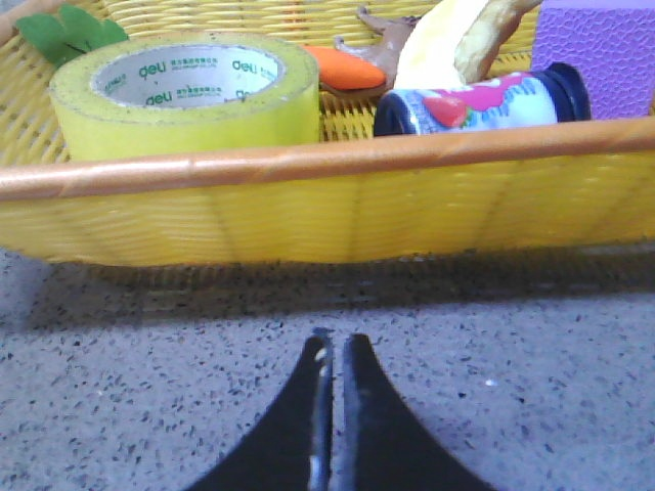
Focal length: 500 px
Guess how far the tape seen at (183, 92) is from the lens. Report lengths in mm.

261

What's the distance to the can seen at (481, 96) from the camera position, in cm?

20.1

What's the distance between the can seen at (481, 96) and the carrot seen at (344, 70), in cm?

11.9

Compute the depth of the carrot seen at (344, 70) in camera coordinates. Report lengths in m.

0.299

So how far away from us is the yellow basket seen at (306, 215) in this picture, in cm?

15.3

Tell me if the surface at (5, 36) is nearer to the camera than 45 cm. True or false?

True

